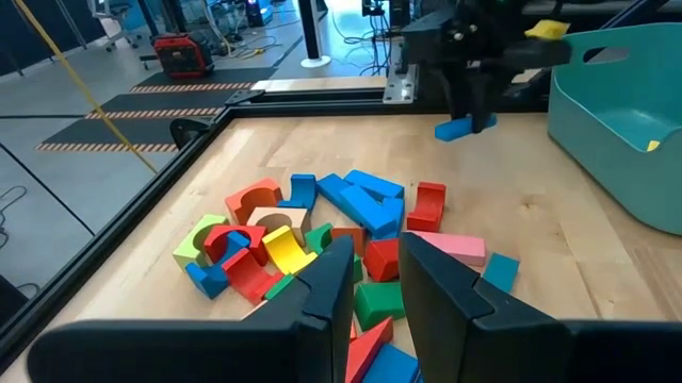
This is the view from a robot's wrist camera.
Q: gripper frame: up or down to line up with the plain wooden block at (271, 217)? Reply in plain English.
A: Move the gripper down.
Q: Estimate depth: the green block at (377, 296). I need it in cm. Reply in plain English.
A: I'd say 29.1 centimetres.
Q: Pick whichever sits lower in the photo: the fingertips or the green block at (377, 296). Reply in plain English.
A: In the photo, the green block at (377, 296) appears lower than the fingertips.
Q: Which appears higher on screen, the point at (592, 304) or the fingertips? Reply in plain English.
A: In the camera image, the fingertips appear higher than the point at (592, 304).
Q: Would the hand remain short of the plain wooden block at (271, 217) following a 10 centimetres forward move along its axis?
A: Yes.
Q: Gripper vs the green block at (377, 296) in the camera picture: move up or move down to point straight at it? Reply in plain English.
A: Down, in its own frame.
